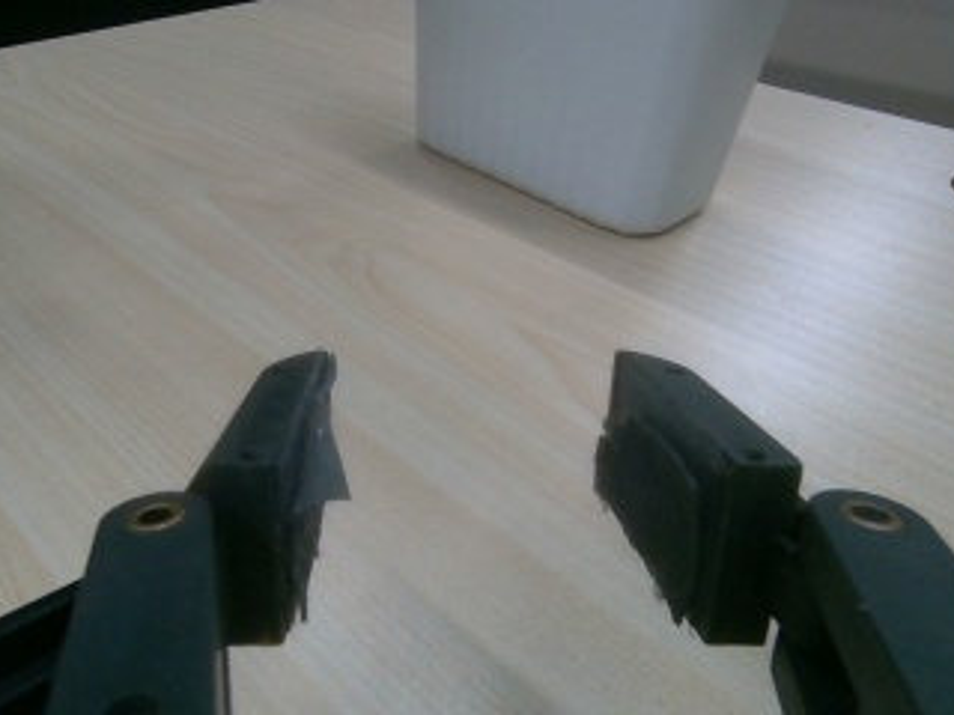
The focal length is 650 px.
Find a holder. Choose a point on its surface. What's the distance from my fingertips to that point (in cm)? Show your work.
Where the fingertips would meet: pixel (461, 395), depth ≈ 11.2 cm
Holder: pixel (591, 96), depth ≈ 24.3 cm
Ahead = object depth − fingertip depth = 24.3 − 11.2 = 13.1 cm
Right of the fingertips ≈ 5.9 cm
Down from the fingertips ≈ -10.5 cm
Distance = √(ahead² + right² + down²) = √(13.1² + 5.9² + (-10.5)²) = 17.8 cm
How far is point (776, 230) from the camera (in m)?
0.276
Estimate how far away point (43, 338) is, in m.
0.210
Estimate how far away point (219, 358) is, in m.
0.205
